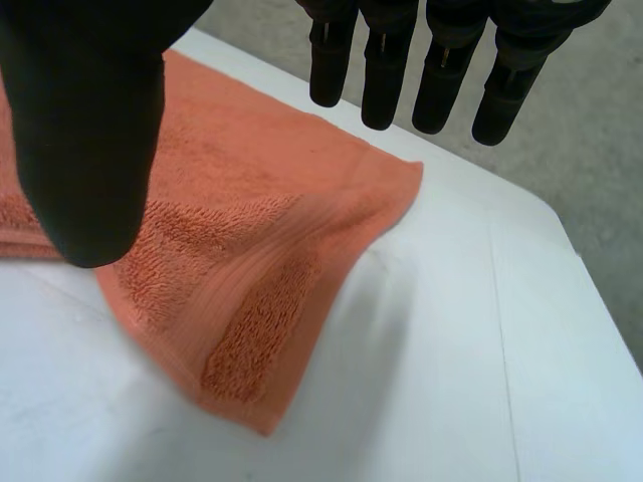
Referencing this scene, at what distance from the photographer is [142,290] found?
0.648 ft

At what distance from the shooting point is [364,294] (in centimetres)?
26.4

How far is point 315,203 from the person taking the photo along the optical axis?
31.1cm

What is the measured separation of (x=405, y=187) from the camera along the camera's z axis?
41.6 centimetres

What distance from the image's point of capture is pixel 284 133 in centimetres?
40.9

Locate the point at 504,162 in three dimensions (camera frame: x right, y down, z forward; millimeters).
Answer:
(292, -118, 615)

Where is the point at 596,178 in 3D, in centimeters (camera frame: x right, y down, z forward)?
(41.6, -8.9, 58.7)

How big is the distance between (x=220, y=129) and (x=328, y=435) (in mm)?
283

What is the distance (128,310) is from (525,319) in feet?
0.931

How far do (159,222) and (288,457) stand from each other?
0.482 feet

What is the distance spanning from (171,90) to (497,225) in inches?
15.06

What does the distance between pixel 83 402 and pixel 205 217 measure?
120 millimetres

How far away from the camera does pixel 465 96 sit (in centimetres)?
58.7

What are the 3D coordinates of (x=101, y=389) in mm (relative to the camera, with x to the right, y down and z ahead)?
(-87, 61, 158)

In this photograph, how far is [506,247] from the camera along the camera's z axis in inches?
16.01

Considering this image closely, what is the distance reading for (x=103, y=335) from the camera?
0.176 m

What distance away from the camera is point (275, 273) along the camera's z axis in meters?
0.244

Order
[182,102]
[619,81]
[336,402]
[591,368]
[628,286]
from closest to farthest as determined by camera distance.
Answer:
[336,402], [591,368], [182,102], [619,81], [628,286]

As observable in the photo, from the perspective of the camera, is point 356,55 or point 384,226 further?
point 356,55

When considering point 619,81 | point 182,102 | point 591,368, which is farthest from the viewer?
point 619,81

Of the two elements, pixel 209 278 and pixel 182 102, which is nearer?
pixel 209 278

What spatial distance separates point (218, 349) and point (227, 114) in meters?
0.274

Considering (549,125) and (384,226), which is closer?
(384,226)
